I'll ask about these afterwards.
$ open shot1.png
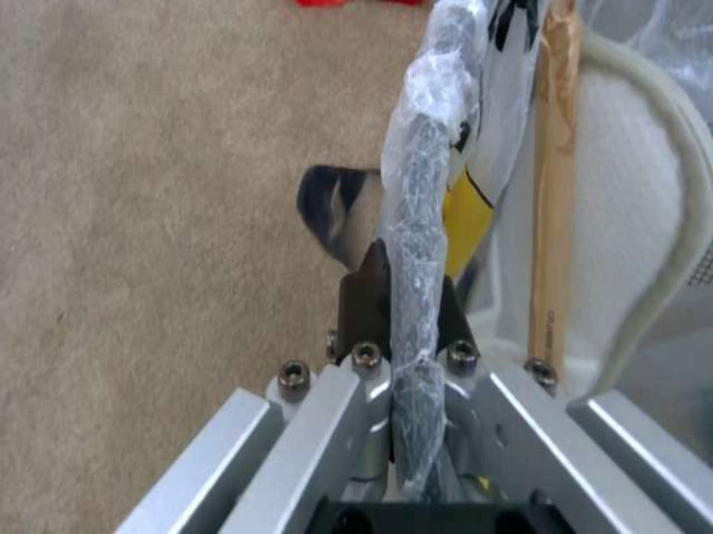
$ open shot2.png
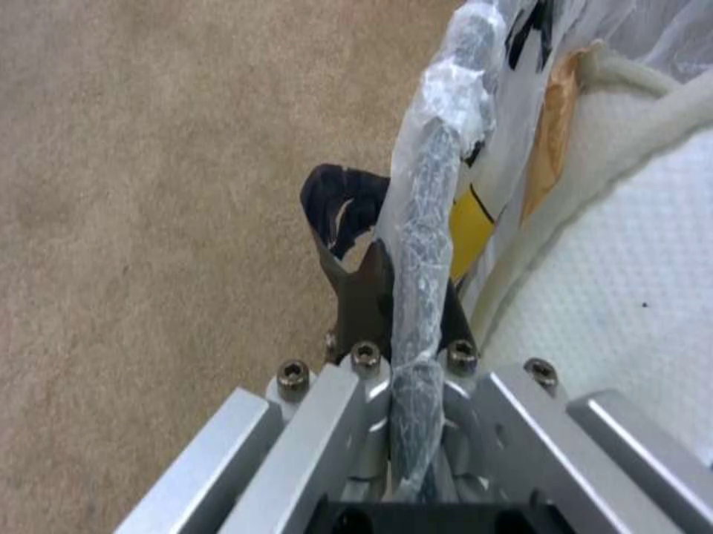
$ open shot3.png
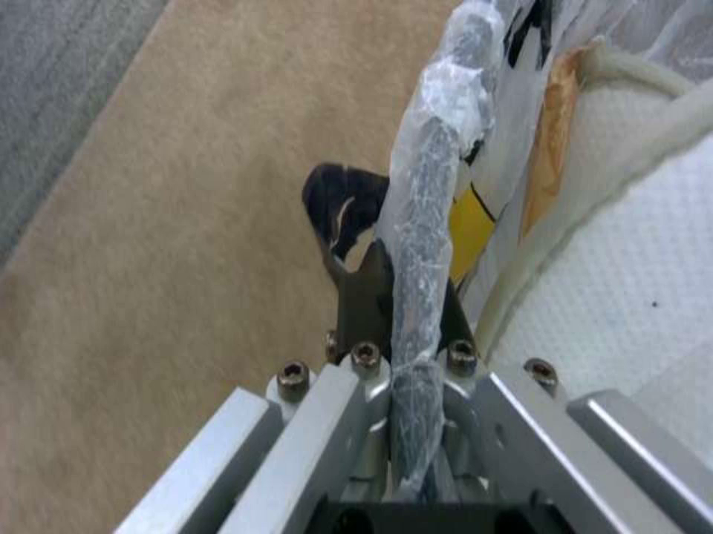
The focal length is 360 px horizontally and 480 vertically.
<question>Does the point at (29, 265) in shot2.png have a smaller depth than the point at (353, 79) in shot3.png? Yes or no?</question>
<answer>Yes</answer>
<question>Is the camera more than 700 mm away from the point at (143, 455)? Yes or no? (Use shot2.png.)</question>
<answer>No</answer>
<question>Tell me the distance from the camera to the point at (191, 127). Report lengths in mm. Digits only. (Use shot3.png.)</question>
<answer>464</answer>
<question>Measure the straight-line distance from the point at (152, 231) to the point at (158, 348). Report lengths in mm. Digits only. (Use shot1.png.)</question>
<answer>110</answer>
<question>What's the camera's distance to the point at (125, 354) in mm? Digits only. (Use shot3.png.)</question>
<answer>380</answer>
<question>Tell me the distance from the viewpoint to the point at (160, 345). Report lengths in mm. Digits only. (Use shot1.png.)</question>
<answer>389</answer>
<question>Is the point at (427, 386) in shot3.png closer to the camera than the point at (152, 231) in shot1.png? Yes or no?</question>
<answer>Yes</answer>
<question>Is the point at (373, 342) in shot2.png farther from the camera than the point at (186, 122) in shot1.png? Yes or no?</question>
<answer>No</answer>
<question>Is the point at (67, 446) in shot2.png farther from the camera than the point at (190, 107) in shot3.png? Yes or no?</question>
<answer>No</answer>
